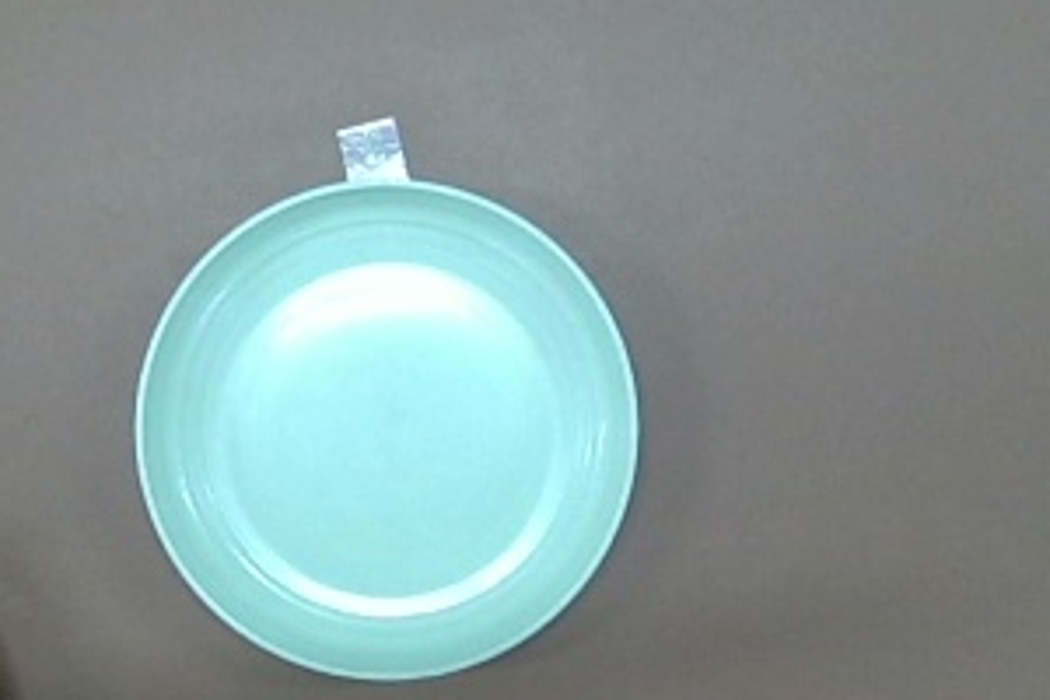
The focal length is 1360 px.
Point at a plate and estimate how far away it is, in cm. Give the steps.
Position in the image: (383, 428)
Endpoints: (209, 252), (565, 609)
Apparent span = sqrt((565 - 209)**2 + (609 - 252)**2) = 504 px
Actual span ~ 19.8 cm
Depth = focal length * actual span / apparent span = 1360 * 19.8 / 504 = 53.4 cm
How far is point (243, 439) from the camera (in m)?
0.552
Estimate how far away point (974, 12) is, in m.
0.533
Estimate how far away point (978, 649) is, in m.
0.559
